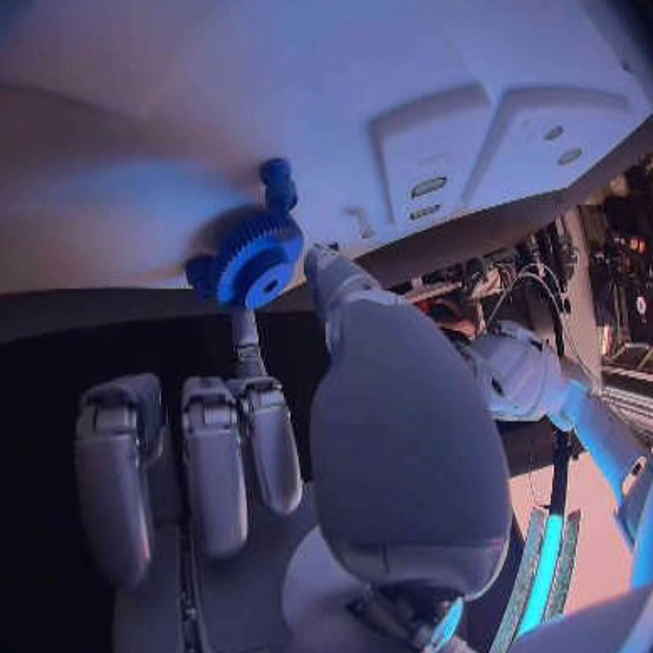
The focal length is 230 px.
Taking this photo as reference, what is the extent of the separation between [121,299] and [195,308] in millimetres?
92

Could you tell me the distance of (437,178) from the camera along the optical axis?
0.121 metres

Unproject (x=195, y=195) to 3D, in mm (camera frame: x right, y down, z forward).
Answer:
(-55, -47, 82)

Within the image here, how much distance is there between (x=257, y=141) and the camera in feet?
0.239

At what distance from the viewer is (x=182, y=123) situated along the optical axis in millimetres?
51

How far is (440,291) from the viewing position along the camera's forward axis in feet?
4.754

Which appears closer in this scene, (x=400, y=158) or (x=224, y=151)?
(x=224, y=151)

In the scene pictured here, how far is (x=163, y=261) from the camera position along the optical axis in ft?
0.372

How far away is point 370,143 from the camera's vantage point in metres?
0.092

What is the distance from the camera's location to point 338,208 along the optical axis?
143mm

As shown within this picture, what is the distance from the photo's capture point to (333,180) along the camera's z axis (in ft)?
0.368

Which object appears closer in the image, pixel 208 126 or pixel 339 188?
pixel 208 126

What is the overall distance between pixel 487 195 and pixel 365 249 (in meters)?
0.129

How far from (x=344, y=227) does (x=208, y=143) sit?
0.121 meters

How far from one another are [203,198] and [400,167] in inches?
3.74

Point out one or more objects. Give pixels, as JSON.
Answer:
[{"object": "blue gear", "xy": [257, 259]}]

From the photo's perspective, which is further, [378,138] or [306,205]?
[306,205]

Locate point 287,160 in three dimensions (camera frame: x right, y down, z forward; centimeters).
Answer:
(-1.5, -5.8, 8.8)
